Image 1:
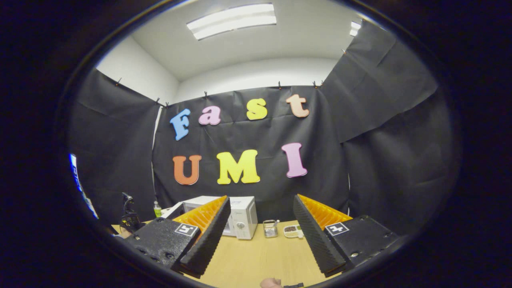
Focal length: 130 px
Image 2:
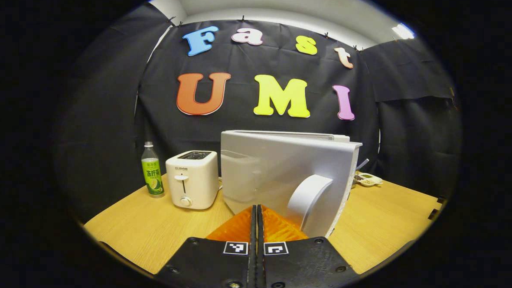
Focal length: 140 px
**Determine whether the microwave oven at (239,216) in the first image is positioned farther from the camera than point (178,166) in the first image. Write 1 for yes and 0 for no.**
0

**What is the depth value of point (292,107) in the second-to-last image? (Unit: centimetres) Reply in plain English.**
Seen from the camera, point (292,107) in the second-to-last image lies at a depth of 112.2 cm.

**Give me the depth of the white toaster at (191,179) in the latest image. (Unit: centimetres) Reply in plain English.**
The white toaster at (191,179) in the latest image appears at a camera distance of 31.1 cm.

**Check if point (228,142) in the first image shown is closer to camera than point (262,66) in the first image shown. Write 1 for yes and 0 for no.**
1

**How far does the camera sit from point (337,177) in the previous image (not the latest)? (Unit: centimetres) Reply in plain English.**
The depth of point (337,177) in the previous image (not the latest) is 89.0 cm.

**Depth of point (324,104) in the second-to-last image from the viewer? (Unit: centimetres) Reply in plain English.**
Point (324,104) in the second-to-last image lies at roughly 110.1 cm from the camera.

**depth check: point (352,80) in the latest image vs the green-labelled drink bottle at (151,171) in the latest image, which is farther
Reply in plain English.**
Between point (352,80) in the latest image and the green-labelled drink bottle at (151,171) in the latest image, the one lying at greater depth is point (352,80) in the latest image.

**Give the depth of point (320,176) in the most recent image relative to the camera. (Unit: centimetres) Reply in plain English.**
In camera coordinates, point (320,176) in the most recent image has a depth of 12.0 cm.

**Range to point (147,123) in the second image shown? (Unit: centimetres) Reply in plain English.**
By my estimate, point (147,123) in the second image shown is 66.0 cm from the camera.

